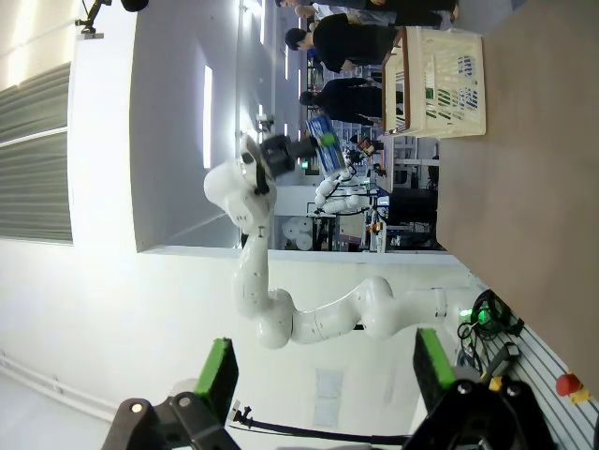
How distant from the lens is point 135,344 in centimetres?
183.2

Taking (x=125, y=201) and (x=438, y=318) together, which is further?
(x=125, y=201)

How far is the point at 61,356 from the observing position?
203.2cm

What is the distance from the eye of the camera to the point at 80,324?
1931 mm

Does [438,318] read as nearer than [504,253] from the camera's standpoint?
No

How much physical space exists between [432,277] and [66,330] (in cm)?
232.4

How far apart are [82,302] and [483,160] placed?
7.394ft

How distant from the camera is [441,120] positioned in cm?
63.7

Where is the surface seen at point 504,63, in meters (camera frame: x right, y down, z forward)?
(0.429, -0.343, 0.524)

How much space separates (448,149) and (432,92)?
344 millimetres

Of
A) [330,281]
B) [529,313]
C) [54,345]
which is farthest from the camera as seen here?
[54,345]

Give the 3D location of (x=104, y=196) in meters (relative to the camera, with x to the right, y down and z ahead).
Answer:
(-1.099, -0.228, 1.799)

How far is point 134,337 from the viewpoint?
71.84 inches

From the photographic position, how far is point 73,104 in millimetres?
1780

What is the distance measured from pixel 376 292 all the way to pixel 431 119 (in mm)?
468

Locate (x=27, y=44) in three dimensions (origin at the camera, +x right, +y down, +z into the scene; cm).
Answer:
(-217.8, -157.6, 186.1)

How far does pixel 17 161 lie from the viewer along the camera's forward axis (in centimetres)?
199.9

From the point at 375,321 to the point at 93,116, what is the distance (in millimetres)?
1943

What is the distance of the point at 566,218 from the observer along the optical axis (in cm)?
38.7

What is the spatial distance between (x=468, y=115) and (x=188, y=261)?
142.4 cm

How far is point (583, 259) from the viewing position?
1.123ft

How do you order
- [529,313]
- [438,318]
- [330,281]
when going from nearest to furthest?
[529,313] < [438,318] < [330,281]

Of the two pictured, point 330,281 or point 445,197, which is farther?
point 330,281
